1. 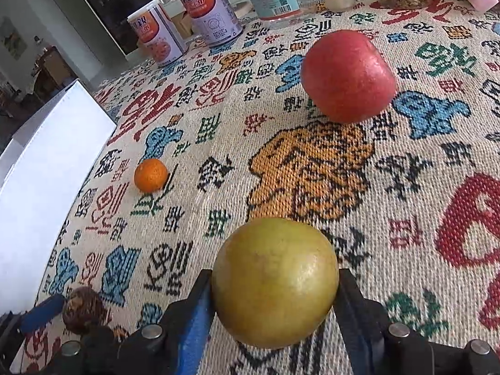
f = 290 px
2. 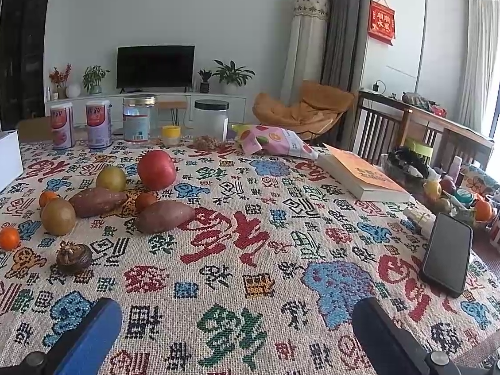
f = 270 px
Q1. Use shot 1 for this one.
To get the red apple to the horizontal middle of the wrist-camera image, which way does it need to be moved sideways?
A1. left

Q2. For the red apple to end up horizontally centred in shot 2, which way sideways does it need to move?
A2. right

